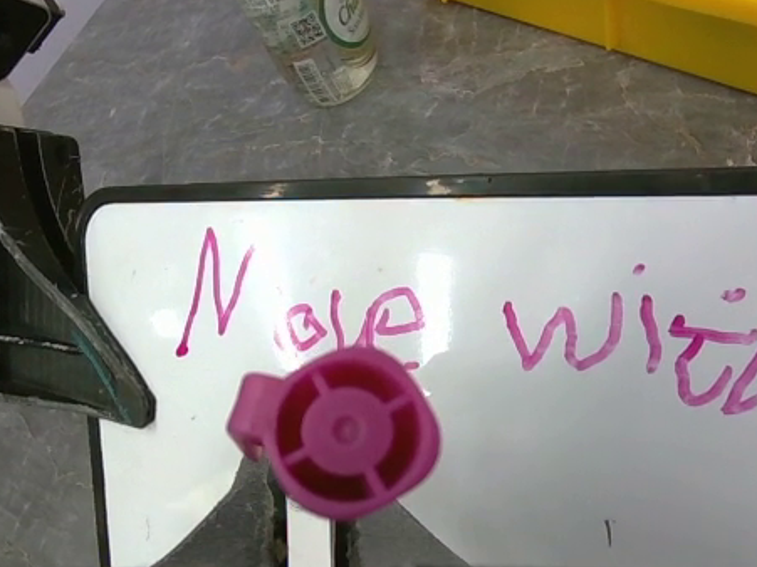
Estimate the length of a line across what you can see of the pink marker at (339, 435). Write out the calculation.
Physical span ~ 1.7 cm
Endpoints: (271, 456), (432, 409)
Apparent span = sqrt((432 - 271)**2 + (456 - 409)**2) = 168 px
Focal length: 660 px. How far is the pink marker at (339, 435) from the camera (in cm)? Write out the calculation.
Depth = focal length * physical span / apparent span = 660 * 1.7 / 168 = 6.7 cm
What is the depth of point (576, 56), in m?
0.36
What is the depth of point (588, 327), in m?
0.16
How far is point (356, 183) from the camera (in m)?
0.18
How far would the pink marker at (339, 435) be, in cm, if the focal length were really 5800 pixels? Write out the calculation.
Depth = focal length * physical span / apparent span = 5800 * 1.7 / 168 = 58.7 cm
